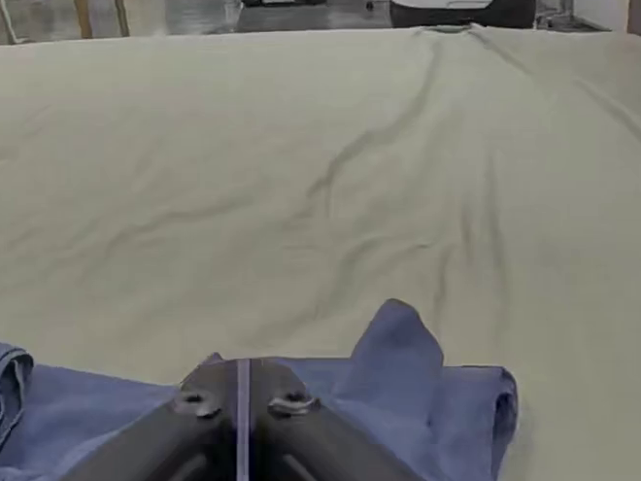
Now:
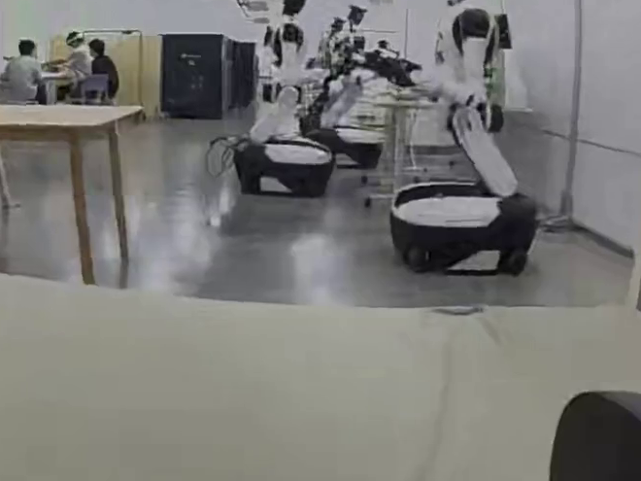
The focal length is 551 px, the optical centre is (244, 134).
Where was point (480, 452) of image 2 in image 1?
[469, 100]
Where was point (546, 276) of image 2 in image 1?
hidden
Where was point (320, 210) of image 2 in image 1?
[323, 14]
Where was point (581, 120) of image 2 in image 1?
out of view
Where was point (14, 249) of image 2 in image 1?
hidden
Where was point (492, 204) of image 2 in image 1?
out of view
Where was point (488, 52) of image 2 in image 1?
out of view
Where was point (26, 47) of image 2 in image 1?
out of view
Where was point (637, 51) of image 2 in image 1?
out of view
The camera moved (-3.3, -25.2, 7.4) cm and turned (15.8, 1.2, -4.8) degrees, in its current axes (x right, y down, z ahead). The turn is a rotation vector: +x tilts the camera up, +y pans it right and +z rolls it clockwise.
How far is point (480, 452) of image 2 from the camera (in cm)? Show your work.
Match in image 1: (469, 100)
Lens distortion: too large to triangulate
Depth ~ 61.5 cm
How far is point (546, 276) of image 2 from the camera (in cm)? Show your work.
Match in image 1: hidden, so can't triangulate
Depth ~ 236.7 cm
